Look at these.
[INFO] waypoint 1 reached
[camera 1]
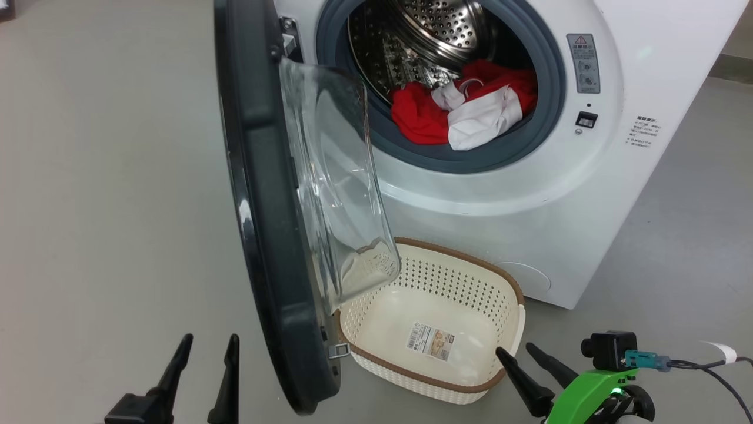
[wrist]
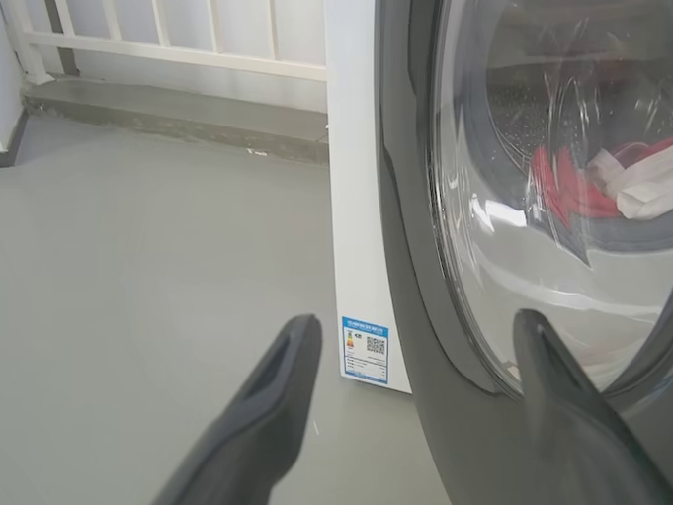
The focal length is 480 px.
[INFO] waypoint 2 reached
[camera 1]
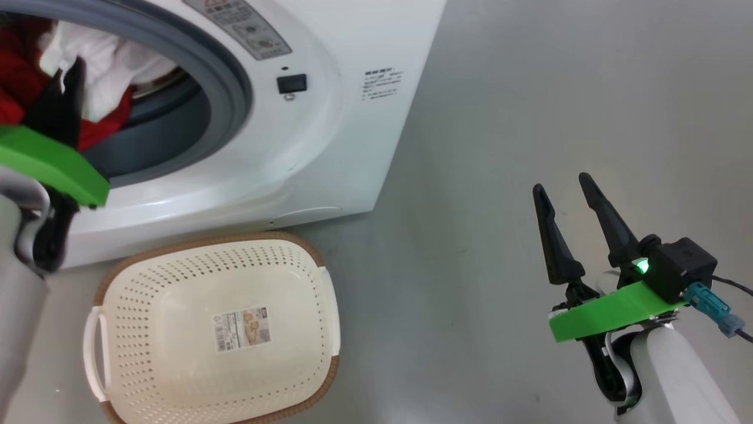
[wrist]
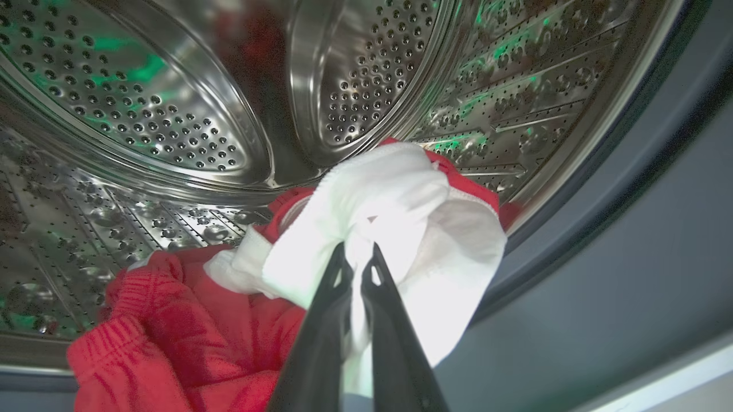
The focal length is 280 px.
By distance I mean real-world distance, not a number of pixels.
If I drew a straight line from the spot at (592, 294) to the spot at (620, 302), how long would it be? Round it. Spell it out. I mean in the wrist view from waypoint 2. One centimetre.
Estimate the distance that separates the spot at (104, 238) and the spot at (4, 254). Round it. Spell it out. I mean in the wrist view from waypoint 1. Nineteen centimetres.
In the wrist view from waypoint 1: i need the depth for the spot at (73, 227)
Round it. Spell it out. One hundred twenty-six centimetres.
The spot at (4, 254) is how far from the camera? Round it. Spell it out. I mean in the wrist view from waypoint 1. One hundred seventeen centimetres.
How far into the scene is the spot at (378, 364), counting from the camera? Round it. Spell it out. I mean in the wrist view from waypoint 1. Seventy centimetres.
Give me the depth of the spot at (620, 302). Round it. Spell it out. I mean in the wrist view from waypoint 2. Ten centimetres.
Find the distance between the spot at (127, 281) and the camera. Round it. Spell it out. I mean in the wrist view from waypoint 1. One hundred five centimetres.
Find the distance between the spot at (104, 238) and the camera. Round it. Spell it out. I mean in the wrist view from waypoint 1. One hundred twenty-one centimetres.
